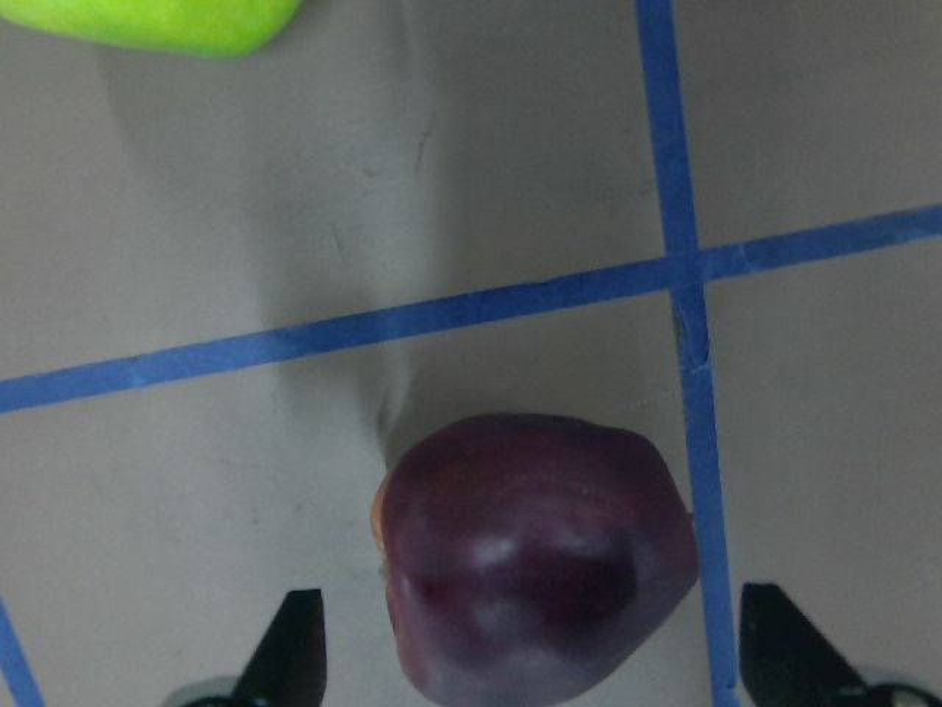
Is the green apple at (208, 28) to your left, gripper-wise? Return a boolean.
True
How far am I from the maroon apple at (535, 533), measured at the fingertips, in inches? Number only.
0.6
